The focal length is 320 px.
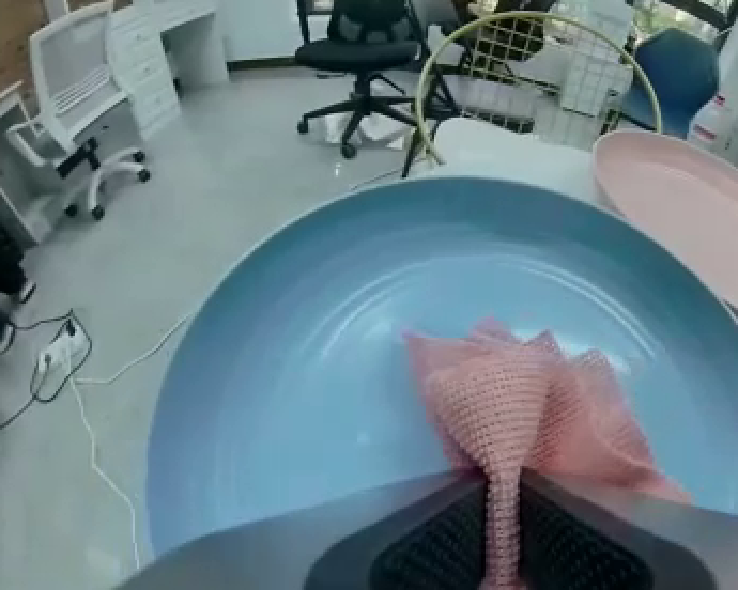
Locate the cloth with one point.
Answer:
(527,398)

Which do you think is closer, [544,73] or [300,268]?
[300,268]

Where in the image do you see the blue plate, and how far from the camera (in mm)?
(304, 336), 127 mm

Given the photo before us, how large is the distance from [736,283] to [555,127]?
212.0 centimetres

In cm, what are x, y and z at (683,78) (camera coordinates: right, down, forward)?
(128.3, -104.9, 82.6)

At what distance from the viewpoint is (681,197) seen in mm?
199

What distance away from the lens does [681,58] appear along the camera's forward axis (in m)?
0.800

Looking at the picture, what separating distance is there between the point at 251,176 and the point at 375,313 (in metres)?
1.602

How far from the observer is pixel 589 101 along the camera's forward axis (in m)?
1.732

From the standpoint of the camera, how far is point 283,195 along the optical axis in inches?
55.18

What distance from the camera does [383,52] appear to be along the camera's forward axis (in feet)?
4.115

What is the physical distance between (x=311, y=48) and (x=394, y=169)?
68.6 cm

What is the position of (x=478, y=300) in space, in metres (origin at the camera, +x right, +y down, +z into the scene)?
(0.040, 0.002, 0.116)

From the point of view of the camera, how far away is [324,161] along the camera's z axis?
60.08 inches

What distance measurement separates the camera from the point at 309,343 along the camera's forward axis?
0.413ft

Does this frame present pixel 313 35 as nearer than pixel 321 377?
No

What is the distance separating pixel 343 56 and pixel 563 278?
149.7cm

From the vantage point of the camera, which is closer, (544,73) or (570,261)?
(570,261)

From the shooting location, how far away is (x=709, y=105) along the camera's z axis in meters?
1.207
